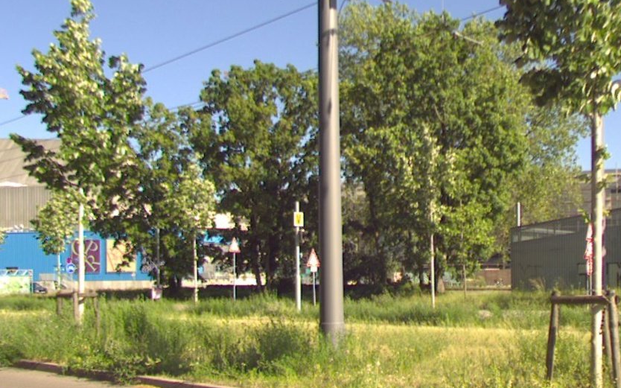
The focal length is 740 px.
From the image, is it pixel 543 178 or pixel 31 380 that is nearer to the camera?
pixel 31 380

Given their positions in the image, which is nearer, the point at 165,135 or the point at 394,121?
the point at 394,121

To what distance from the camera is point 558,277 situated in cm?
4096

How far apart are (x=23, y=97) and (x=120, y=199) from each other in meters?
40.0

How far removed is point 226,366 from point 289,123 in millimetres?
41371

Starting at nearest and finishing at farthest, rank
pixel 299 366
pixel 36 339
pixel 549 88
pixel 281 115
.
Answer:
1. pixel 549 88
2. pixel 299 366
3. pixel 36 339
4. pixel 281 115

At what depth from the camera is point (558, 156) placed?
5297cm

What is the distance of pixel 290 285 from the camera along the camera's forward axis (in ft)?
174

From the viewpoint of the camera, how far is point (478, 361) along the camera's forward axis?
407 inches

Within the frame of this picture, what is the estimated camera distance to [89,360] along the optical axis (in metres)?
10.9

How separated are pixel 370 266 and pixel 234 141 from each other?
1192 cm

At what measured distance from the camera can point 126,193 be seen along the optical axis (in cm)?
5343

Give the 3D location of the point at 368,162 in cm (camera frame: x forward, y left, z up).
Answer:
(4134, -323, 167)

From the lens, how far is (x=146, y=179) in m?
52.3

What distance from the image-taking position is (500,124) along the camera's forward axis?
41.4 meters

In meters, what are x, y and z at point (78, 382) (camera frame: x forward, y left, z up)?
(10.40, 3.21, -2.56)

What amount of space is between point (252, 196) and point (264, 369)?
1581 inches

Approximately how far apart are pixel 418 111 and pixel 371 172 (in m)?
5.97

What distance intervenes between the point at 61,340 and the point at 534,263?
115ft

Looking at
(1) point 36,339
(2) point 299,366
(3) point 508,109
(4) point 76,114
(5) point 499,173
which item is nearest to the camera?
(2) point 299,366

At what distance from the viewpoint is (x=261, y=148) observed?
4792cm

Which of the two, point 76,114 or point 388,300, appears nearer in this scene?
point 76,114

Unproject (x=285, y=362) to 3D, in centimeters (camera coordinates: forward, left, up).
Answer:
(911, 31, -203)
